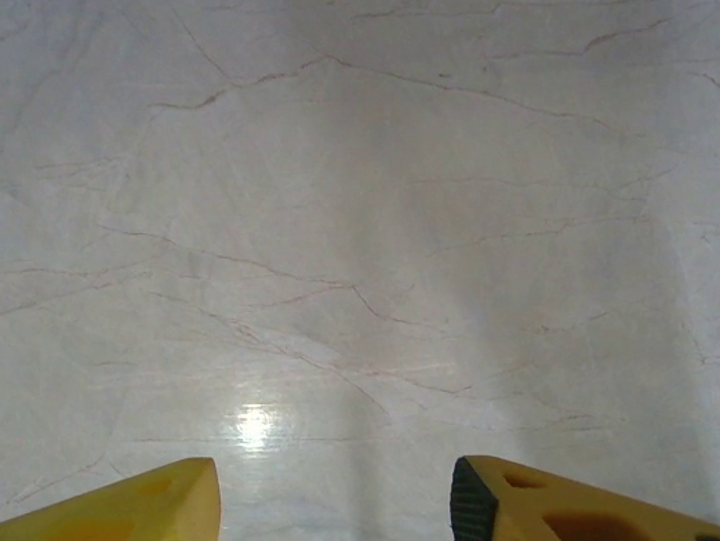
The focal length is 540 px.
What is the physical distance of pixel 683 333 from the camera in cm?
22.0

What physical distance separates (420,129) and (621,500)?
0.15 metres

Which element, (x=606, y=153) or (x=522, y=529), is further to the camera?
(x=606, y=153)

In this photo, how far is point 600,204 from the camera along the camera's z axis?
208mm

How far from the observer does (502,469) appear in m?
0.08

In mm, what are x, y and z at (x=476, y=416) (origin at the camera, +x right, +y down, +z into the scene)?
(49, 61, 230)

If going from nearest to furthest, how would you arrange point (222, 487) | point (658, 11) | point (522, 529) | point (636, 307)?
point (522, 529), point (658, 11), point (636, 307), point (222, 487)

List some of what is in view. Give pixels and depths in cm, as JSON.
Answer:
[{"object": "veined table", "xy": [334, 224], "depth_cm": 21.0}]

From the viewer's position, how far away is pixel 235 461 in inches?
9.33

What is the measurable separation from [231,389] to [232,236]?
0.07m

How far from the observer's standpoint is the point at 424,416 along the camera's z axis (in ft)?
0.76

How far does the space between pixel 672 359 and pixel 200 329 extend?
0.629ft

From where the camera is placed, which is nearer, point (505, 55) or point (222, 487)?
point (505, 55)

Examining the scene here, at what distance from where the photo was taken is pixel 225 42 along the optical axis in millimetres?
194

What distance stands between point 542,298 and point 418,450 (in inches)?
3.27

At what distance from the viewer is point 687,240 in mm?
211

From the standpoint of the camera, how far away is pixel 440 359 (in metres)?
0.22

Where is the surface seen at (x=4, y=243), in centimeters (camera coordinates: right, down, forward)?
(-14.6, -1.1, 21.3)
